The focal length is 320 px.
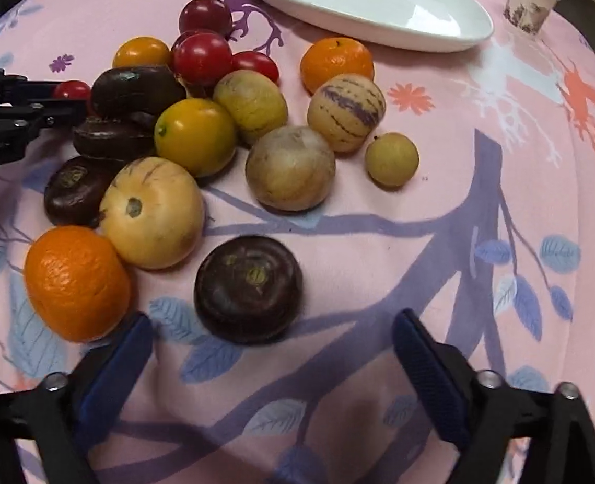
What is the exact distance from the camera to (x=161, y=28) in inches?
8.29

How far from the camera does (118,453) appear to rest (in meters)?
0.095

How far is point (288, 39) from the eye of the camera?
0.201 meters

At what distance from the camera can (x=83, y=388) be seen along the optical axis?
0.061m

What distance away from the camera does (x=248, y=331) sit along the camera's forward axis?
4.36 inches

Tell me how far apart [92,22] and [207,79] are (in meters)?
0.220

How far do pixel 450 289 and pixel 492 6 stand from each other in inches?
17.13

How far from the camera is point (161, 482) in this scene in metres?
0.093

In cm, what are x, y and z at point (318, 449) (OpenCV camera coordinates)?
(1.0, 8.1, 10.7)

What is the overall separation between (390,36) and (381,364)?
0.200 metres

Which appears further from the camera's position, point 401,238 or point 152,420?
point 401,238

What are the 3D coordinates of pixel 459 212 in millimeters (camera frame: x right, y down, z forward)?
(88, -15, 158)

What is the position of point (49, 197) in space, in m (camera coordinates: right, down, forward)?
(-0.119, -0.020, 0.120)

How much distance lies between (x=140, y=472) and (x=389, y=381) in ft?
0.359

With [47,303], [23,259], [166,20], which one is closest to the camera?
[47,303]

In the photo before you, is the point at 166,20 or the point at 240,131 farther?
the point at 166,20

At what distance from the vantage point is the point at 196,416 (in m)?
0.108

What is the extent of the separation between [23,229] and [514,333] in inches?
10.39

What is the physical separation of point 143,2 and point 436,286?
35.2cm

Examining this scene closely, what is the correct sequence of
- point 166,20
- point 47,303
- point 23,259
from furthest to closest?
point 166,20, point 23,259, point 47,303

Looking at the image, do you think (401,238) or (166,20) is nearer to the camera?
(401,238)

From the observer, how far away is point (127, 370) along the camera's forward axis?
8.3 cm

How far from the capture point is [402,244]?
0.482 ft
